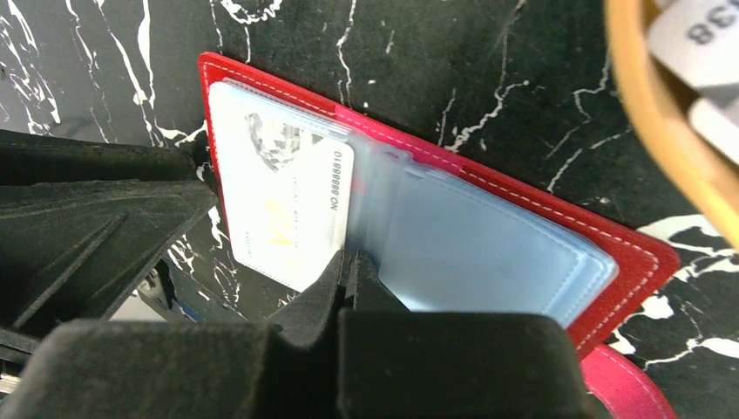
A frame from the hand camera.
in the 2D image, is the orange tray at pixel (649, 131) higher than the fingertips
Yes.

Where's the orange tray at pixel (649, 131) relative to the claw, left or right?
right

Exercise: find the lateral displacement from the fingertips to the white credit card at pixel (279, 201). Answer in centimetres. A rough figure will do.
It's 3 centimetres left.

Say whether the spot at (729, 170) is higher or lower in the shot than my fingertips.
The spot at (729, 170) is higher in the shot.

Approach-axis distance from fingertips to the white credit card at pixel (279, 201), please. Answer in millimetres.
17 millimetres in the pointing direction.

